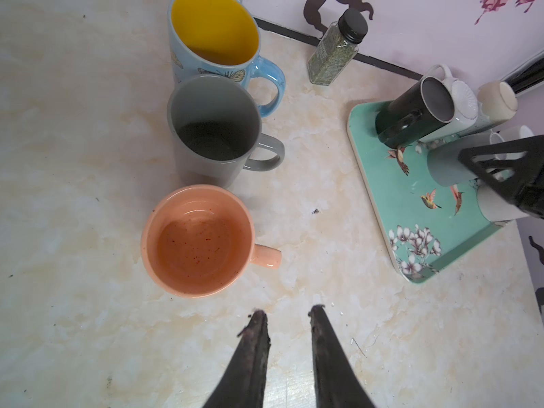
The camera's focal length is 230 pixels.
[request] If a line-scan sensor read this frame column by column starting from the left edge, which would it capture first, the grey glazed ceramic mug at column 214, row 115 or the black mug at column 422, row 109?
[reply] the grey glazed ceramic mug
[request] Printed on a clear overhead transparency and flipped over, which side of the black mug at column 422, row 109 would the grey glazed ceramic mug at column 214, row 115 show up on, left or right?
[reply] right
